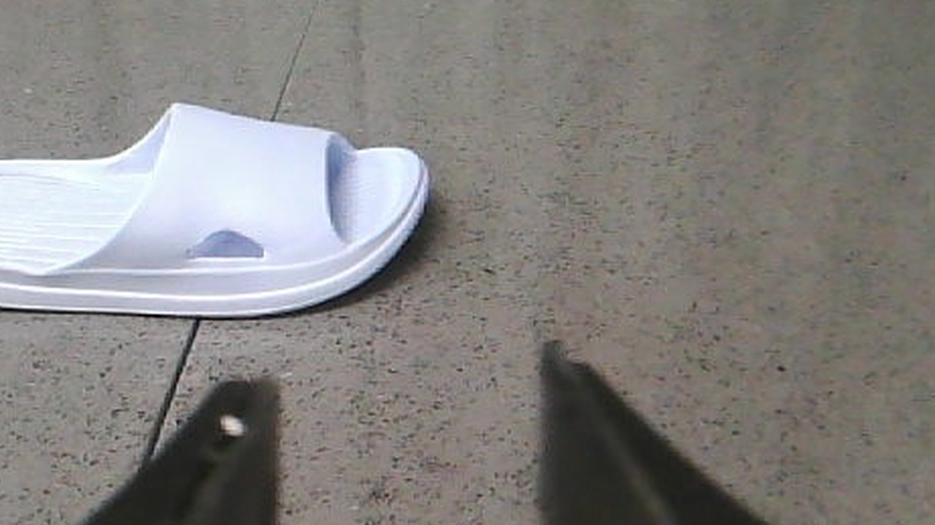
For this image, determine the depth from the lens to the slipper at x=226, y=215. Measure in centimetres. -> 42.0 cm.
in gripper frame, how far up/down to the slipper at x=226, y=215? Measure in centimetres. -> 9.3 cm down.
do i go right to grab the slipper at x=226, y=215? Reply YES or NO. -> NO.
